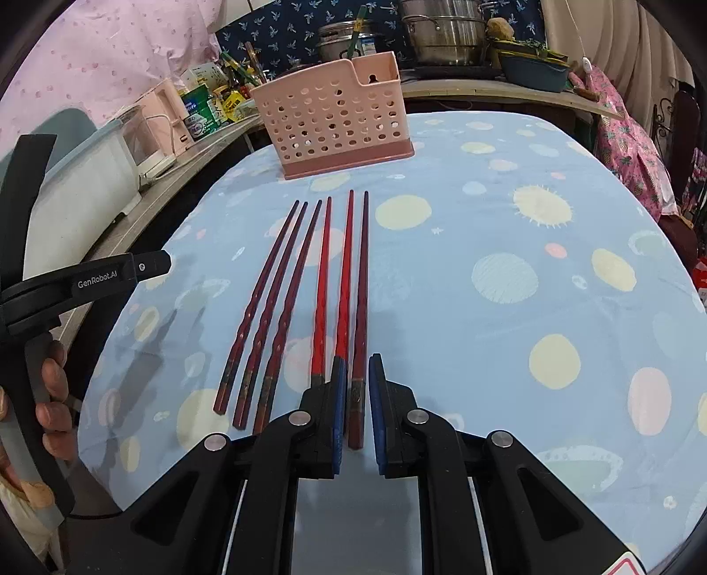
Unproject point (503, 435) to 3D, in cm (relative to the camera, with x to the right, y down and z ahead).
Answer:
(4.4, 4.1, 6.5)

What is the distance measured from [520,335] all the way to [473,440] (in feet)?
0.32

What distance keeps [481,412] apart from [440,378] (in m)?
0.03

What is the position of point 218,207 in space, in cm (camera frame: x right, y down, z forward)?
(-21.2, -13.8, 37.1)

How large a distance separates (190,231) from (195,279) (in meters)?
0.14

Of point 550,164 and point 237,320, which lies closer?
point 237,320

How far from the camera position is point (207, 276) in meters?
0.26

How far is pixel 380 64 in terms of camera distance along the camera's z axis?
264 mm

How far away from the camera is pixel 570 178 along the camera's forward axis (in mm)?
223

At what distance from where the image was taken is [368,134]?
0.985ft

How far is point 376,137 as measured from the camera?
30.3 cm

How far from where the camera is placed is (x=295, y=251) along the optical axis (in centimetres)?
24.3

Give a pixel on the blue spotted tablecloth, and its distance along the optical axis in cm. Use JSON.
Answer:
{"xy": [507, 274], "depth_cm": 17.1}

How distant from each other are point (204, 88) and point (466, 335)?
1.02 meters

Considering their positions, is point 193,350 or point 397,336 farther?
point 193,350

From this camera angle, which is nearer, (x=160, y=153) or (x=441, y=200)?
(x=441, y=200)

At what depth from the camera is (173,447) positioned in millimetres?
146

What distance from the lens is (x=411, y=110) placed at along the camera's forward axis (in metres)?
0.59
